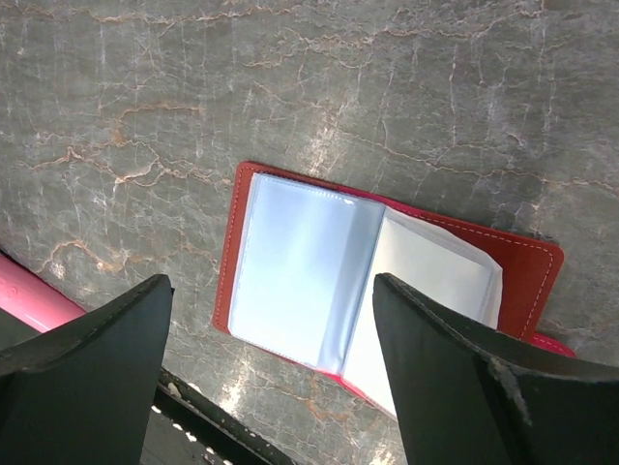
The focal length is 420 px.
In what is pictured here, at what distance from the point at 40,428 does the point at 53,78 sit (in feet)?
0.925

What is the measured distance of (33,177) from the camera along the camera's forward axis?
29.7cm

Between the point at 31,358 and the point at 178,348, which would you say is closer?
the point at 31,358

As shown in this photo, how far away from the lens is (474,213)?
0.634 ft

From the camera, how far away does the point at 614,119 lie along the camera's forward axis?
0.169 metres

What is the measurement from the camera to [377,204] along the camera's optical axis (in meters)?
0.199

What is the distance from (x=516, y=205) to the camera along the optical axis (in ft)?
0.612

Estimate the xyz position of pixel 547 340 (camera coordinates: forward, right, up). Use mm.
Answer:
(191, 104, -47)

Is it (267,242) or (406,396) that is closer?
(406,396)

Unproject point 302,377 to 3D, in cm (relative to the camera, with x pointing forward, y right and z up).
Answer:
(24.2, -0.5, -8.4)

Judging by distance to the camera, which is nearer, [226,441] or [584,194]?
[584,194]

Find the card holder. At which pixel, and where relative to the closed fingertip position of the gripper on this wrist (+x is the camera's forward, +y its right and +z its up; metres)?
(525, 263), offset (0.031, 0.102, 0.005)

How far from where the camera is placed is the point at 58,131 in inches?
10.98

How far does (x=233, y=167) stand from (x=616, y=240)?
18.0 cm

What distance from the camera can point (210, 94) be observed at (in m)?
0.230

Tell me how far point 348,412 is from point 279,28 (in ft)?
0.682

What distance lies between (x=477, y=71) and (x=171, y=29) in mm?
164

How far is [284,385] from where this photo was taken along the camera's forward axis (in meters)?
0.247
